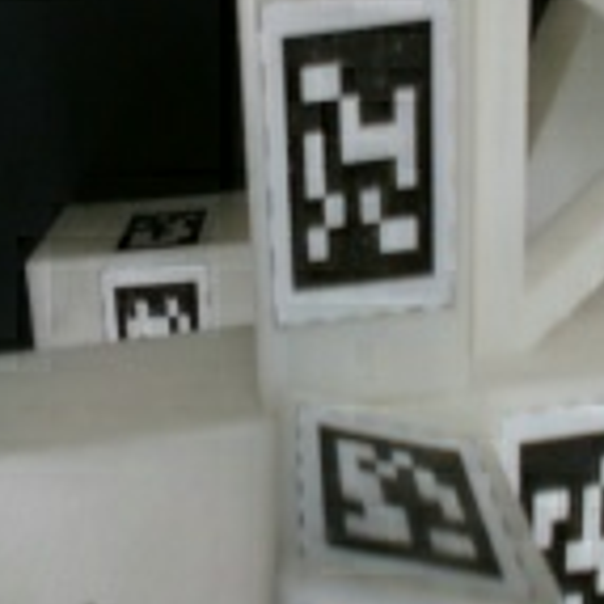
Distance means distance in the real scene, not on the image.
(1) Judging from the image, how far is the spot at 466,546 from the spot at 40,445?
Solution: 0.061 m
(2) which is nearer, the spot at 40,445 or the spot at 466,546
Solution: the spot at 466,546
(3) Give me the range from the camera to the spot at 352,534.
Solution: 0.071 m
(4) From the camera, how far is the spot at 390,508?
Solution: 0.077 m
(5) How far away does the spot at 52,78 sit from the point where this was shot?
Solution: 0.186 m
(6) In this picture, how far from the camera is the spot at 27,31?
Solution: 0.184 m
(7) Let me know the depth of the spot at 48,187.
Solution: 0.191 m
